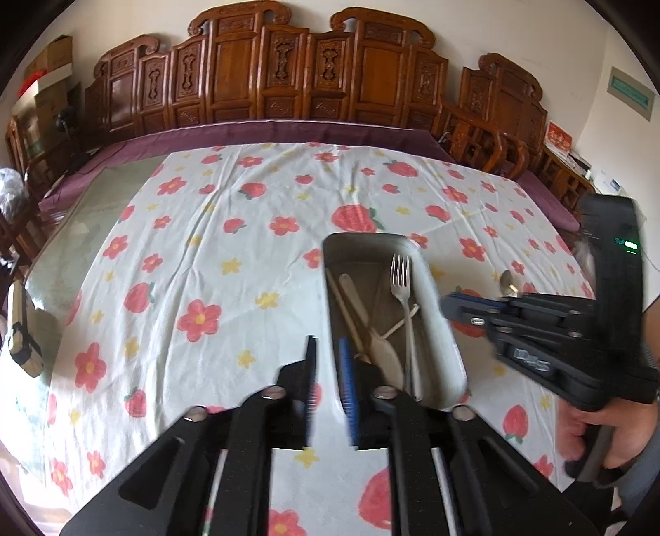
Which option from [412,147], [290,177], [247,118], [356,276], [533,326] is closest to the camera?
[533,326]

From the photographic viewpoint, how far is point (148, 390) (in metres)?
0.20

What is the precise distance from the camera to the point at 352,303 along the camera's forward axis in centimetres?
28.7

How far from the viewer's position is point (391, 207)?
0.43 metres

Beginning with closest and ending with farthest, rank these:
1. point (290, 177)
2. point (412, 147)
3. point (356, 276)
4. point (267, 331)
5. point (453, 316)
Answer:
point (453, 316), point (267, 331), point (356, 276), point (290, 177), point (412, 147)

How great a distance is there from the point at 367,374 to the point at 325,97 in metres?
1.25

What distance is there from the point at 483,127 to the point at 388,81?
528 millimetres

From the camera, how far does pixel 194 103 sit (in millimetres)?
895

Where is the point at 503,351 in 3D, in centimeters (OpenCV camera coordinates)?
(9.7, 4.0, 11.4)

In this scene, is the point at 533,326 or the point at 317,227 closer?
the point at 533,326

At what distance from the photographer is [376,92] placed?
0.95 meters

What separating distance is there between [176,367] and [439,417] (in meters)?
0.26

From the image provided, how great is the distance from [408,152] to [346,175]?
21.36 inches

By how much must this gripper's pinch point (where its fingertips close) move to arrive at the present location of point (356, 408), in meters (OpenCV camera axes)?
(0.009, 0.005, -0.058)

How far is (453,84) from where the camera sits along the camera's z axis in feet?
3.02

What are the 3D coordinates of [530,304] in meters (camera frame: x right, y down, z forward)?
(0.156, 0.018, 0.152)

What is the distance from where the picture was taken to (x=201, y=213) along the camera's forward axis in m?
0.38

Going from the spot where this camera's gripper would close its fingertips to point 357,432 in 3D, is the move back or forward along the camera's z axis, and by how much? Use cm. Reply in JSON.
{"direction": "back", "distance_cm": 6.6}

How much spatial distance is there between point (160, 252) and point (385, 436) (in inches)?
14.97

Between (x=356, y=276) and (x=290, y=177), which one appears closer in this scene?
(x=356, y=276)

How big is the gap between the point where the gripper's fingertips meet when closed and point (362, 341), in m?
0.13

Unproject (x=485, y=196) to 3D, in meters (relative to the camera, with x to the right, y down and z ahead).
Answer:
(0.390, -0.210, 0.523)

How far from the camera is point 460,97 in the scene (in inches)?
36.97

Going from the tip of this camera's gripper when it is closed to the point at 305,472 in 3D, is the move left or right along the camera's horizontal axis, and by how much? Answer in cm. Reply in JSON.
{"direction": "left", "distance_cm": 2.2}

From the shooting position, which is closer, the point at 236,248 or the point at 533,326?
the point at 533,326

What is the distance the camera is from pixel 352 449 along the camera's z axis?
0.20 meters

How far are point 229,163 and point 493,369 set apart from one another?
0.61 meters
